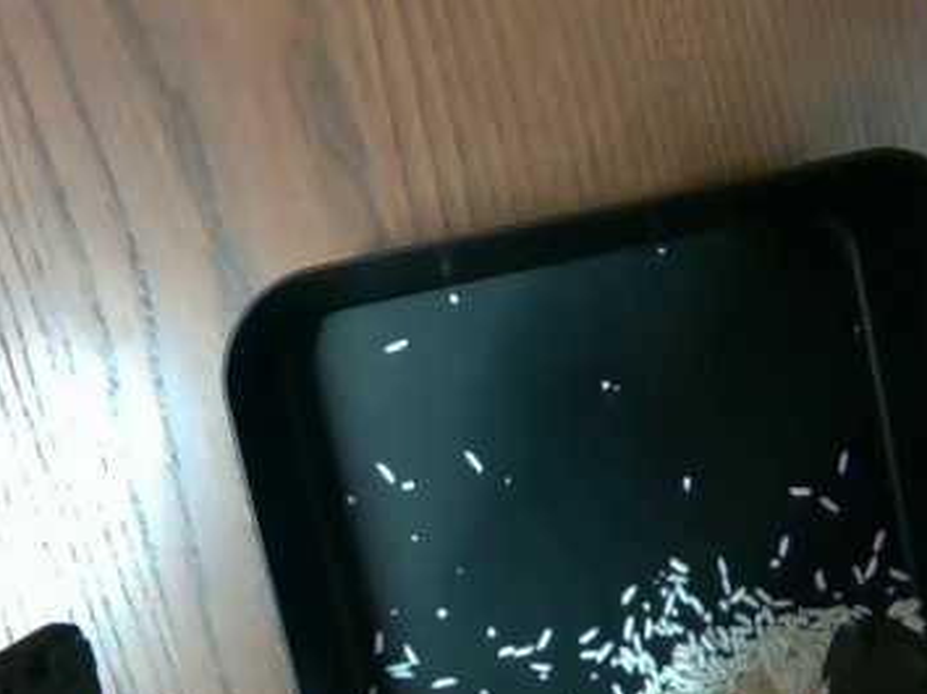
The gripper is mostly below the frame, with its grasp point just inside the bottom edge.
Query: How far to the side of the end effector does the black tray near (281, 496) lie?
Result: Just about 4.6 centimeters left.
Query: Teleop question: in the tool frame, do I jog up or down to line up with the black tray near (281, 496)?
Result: You'd move down.
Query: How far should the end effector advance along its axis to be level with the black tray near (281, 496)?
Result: Around 11.1 centimeters forward.
